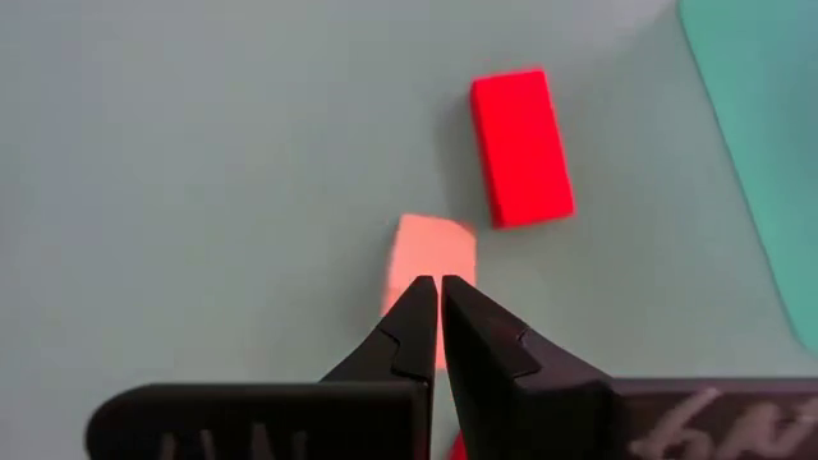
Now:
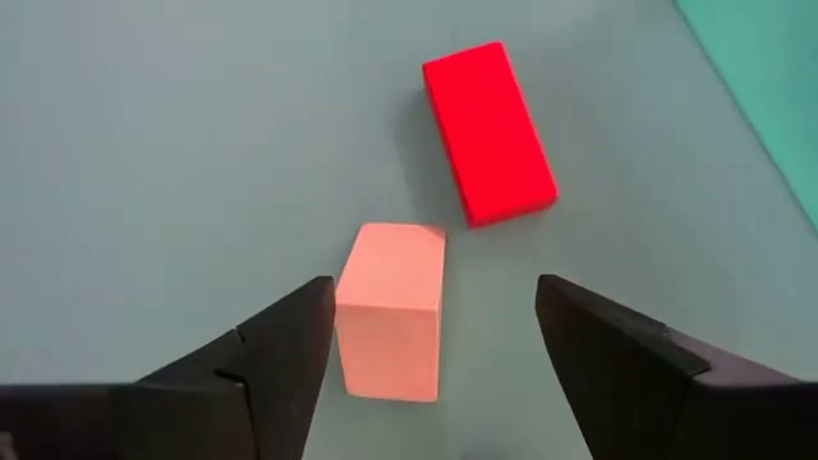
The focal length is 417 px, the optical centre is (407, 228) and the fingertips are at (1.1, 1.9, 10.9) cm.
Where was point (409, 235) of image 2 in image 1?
[444, 229]
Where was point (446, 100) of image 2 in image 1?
[491, 117]
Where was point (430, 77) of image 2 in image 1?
[478, 94]
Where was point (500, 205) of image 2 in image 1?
[526, 213]
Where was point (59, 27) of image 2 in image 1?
out of view
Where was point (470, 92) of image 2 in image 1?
[513, 113]
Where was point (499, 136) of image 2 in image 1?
[532, 154]
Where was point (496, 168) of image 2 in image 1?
[527, 181]
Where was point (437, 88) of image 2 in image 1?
[484, 106]
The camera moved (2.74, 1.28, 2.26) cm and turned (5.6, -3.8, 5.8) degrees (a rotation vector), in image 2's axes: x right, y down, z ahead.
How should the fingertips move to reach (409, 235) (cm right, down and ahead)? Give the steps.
Match in image 1: (444, 229)
Lens distortion: small
Without the rotation = (444, 229) rotated by (-5.6, 3.8, -5.8) degrees = (474, 265)
Disparity in x = 474 - 409 = 65 px
Pixels from centre = 474 - 407 = 67 px
Depth = (focal length × move right - pixels from centre × move ahead) / disparity = (417 × 2.74 - 67 × 2.26) / 65 = (1142.58 - 151.42) / 65 = 991.16 / 65 = 15.2 cm
Right of the camera = (x - centre x) × depth / focal length = (409 - 407) × 15.2 / 417 = 0.1 cm
Down from the camera = (y - centre y) × depth / focal length = (235 - 228) × 15.2 / 417 = 0.3 cm
From the fingertips = (right, down, depth) - fingertips = (0.1, 0.3, 15.2) - (1.1, 1.9, 10.9) = (-1.0, -1.6, 4.3) cm
Is that point where the fingertips would close? no
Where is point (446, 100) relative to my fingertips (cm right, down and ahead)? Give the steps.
Match in image 1: (491, 117)
Lens distortion: small
Without the rotation = (491, 117) rotated by (-5.6, 3.8, -5.8) degrees = (508, 149)
Disparity in x = 508 - 446 = 62 px
Pixels from centre = 508 - 407 = 101 px
Depth = (focal length × move right - pixels from centre × move ahead) / disparity = (417 × 2.74 - 101 × 2.26) / 62 = (1142.58 - 228.26) / 62 = 914.32 / 62 = 14.7 cm
Right of the camera = (x - centre x) × depth / focal length = (446 - 407) × 14.7 / 417 = 1.4 cm
Down from the camera = (y - centre y) × depth / focal length = (100 - 228) × 14.7 / 417 = -4.5 cm
From the fingertips = (right, down, depth) - fingertips = (1.4, -4.5, 14.7) - (1.1, 1.9, 10.9) = (0.3, -6.4, 3.8) cm
Is that point where the fingertips would close? no
